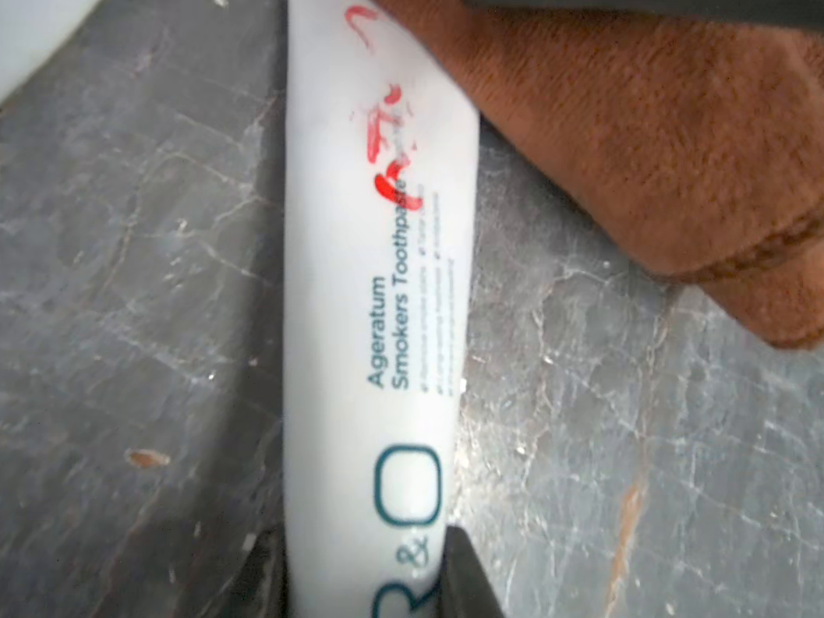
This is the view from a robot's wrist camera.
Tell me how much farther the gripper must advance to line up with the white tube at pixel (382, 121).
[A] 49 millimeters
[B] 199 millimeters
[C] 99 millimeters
A

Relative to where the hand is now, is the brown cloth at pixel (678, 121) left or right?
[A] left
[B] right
B

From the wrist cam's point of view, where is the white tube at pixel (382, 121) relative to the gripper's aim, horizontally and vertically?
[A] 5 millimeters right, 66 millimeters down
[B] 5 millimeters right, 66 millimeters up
B

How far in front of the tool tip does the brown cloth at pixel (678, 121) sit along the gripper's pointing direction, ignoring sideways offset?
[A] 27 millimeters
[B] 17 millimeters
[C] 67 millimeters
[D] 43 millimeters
D

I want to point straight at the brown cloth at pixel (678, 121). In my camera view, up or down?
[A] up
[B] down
A

